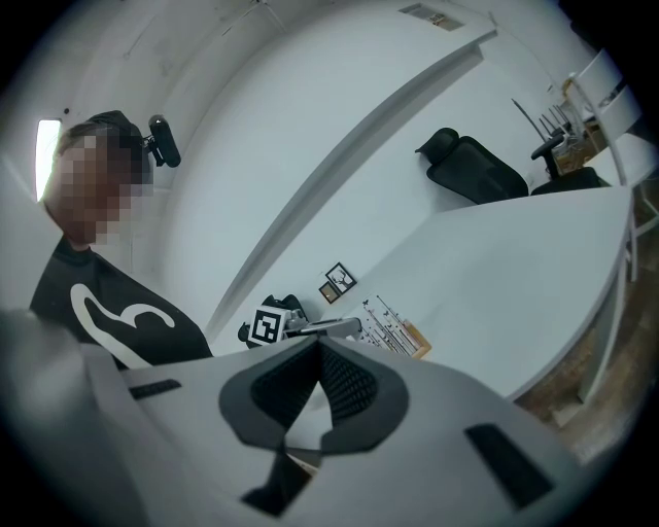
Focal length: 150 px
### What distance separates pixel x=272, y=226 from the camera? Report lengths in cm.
103.3 centimetres

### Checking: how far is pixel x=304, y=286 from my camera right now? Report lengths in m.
1.173 metres

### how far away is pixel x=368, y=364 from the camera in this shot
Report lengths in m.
0.069 metres

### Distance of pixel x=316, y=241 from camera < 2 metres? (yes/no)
Yes

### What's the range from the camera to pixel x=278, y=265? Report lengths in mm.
1193 millimetres

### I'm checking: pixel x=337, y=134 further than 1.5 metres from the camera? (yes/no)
No

